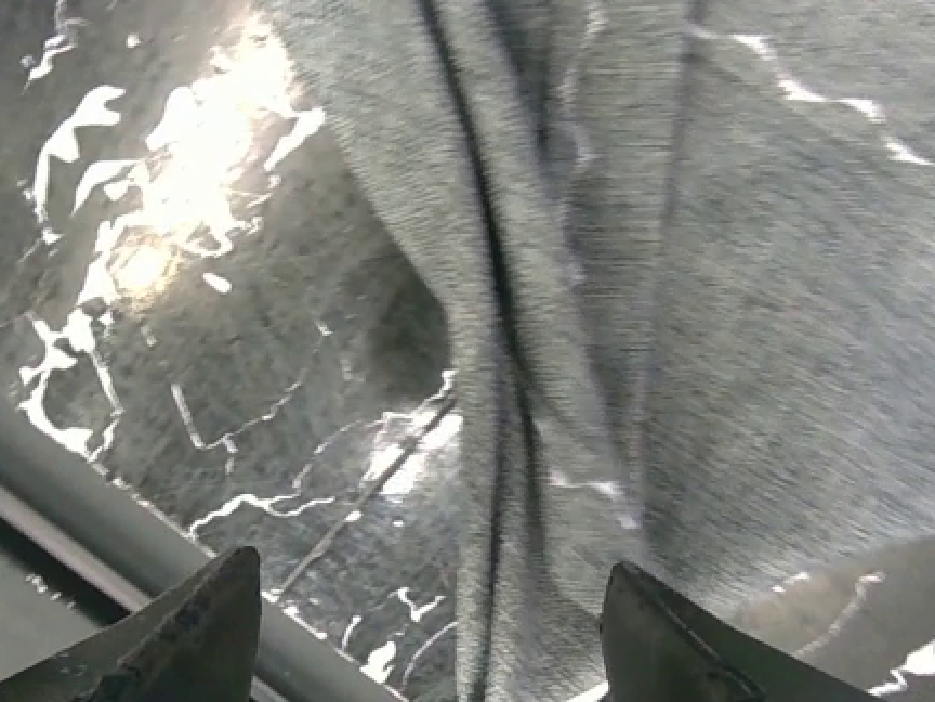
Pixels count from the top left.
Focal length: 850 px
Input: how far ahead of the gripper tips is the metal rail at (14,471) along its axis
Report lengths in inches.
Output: 2.7
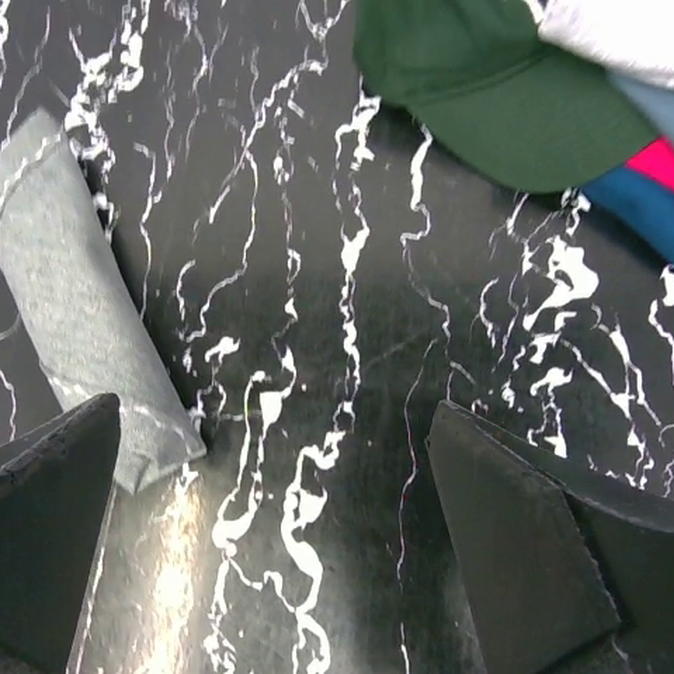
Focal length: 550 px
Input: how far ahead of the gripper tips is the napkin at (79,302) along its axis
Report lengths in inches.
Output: 5.8
